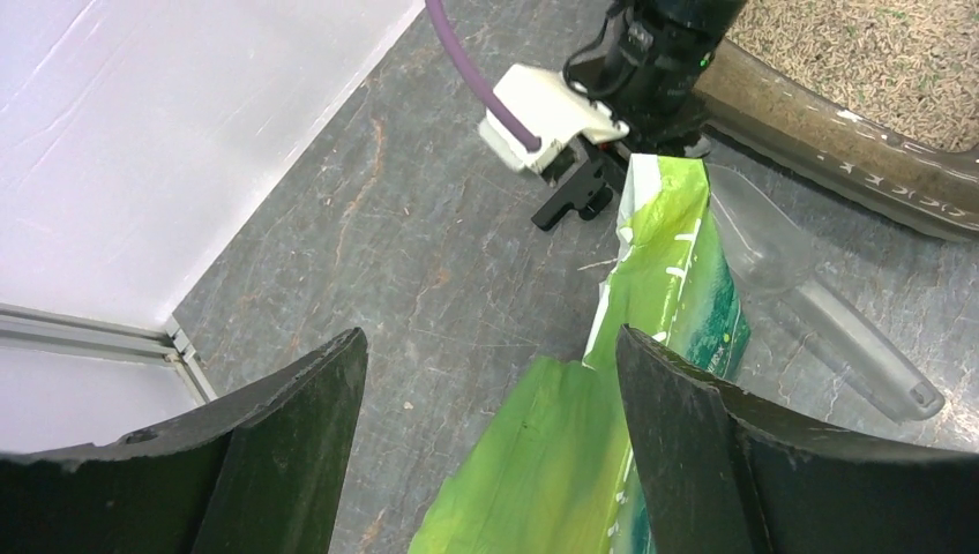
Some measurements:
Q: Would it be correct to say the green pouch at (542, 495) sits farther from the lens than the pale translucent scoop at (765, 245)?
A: no
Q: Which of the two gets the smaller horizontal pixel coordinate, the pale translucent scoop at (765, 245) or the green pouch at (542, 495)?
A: the green pouch
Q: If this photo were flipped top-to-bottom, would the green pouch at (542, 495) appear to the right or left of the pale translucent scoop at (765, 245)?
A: left
